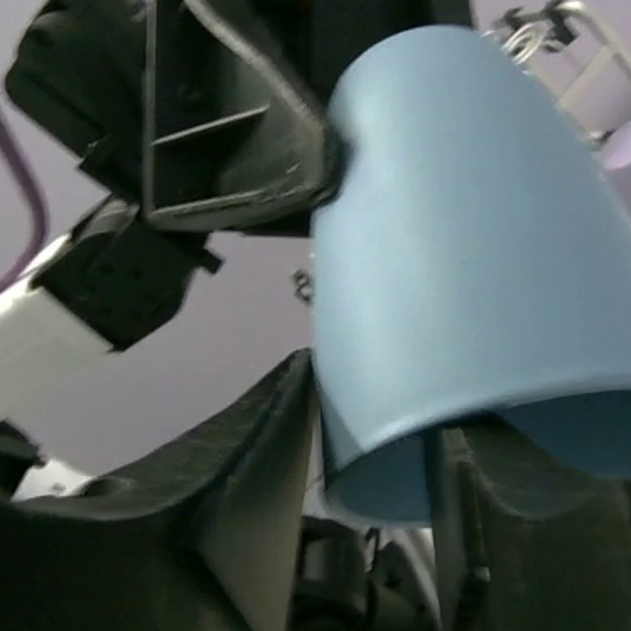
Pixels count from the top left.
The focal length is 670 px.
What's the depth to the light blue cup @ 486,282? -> Approx. 11.1 centimetres
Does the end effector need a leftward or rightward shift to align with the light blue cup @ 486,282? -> Right
